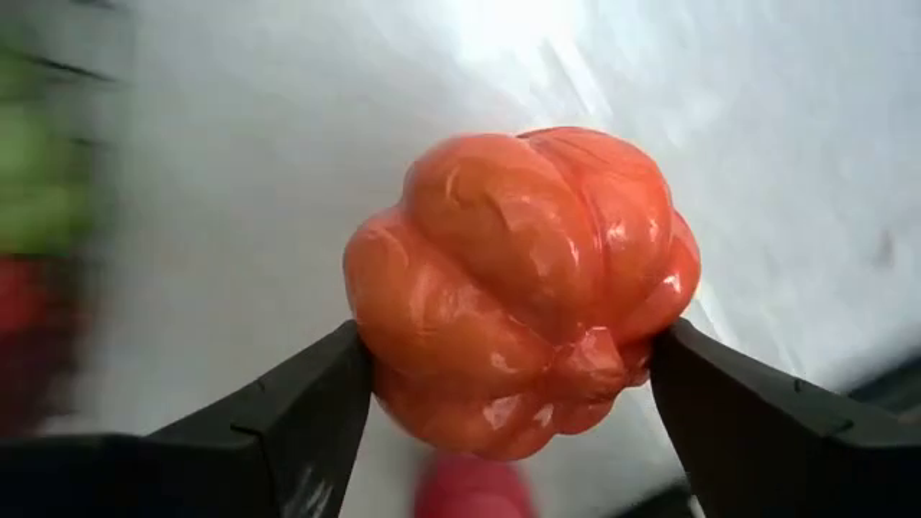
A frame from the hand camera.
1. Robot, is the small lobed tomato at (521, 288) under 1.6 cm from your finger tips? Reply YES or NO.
NO
